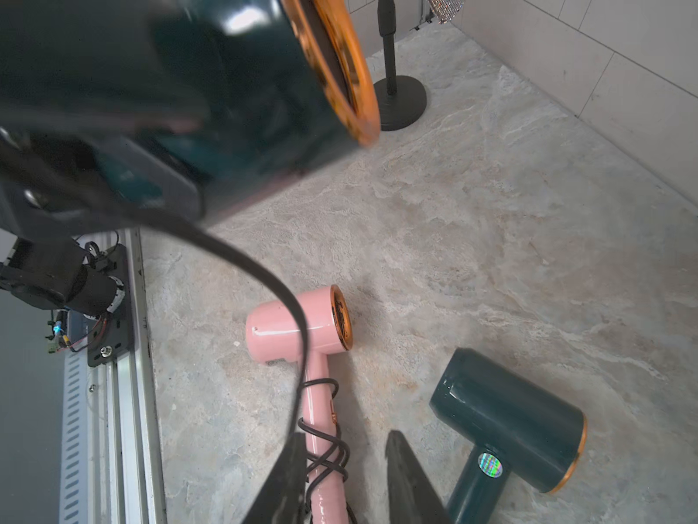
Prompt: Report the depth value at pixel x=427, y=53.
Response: Estimated at 0.608 metres.

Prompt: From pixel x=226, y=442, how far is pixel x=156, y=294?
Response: Somewhere around 0.265 metres.

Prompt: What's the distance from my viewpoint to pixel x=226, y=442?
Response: The depth is 0.351 metres.

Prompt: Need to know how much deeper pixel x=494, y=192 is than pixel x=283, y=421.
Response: 0.082 metres behind.

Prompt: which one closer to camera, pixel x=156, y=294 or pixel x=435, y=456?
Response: Pixel x=435, y=456.

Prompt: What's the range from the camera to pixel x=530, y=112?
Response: It's 0.482 metres away.

